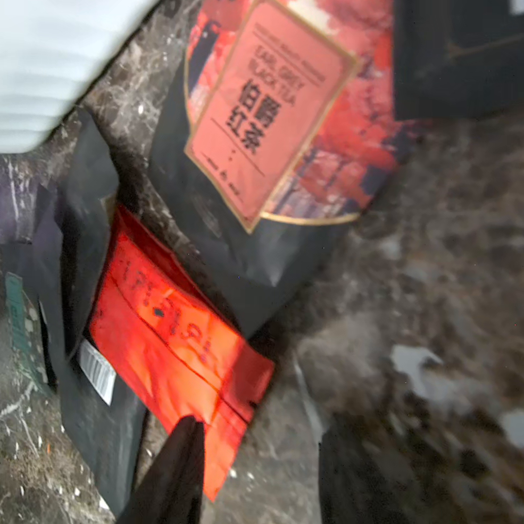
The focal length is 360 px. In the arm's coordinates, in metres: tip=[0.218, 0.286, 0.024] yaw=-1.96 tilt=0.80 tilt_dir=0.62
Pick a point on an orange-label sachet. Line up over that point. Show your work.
Orange-label sachet: at (185, 362)
Spot straight below the gripper: (288, 405)
Offset right in the image ~ -0.030 m
Offset up in the image ~ 0.007 m
Image right, in the arm's axes = (cos(yaw), sin(yaw)) = (cos(-1.96), sin(-1.96)) = (-0.379, -0.925)
Image up, in the arm's axes = (-sin(yaw), cos(yaw)) = (0.925, -0.379)
Move = offset right * image right + offset up * image up = -0.030 * (-0.379, -0.925) + 0.007 * (0.925, -0.379) = (0.018, 0.025) m
New position = tip + move = (0.218, 0.286) + (0.018, 0.025) = (0.236, 0.311) m
Length of the move = sqrt(0.018**2 + 0.025**2) = 0.031 m
Lined up already (within 0.02 m)? 0.031 >= 0.02, so no
